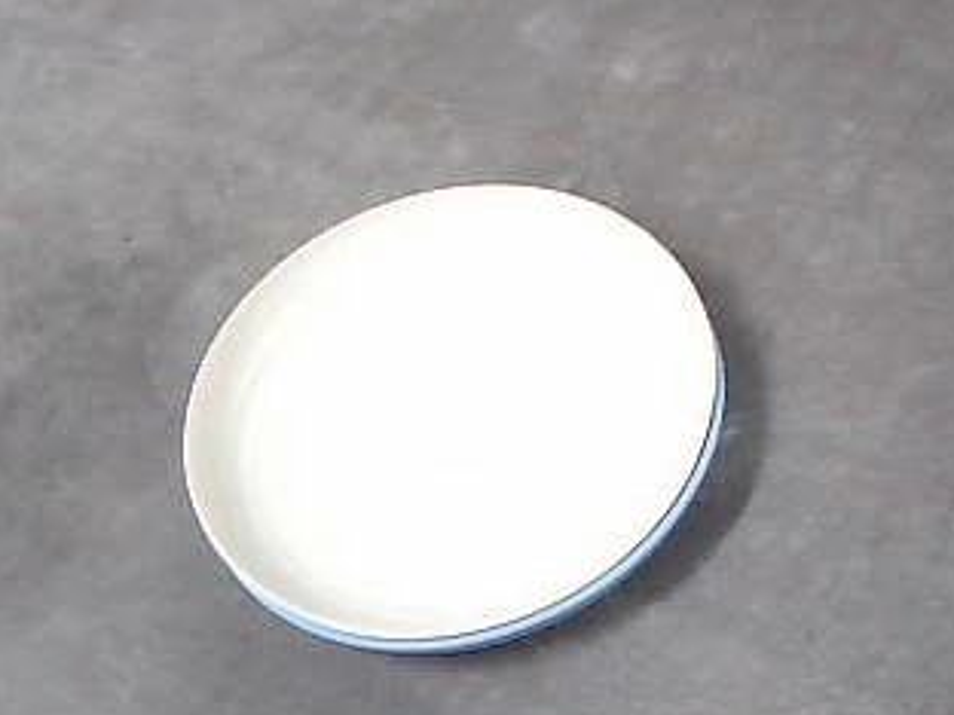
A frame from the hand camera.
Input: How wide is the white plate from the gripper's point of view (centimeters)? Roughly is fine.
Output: 20 cm
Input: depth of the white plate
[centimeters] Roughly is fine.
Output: 53 cm
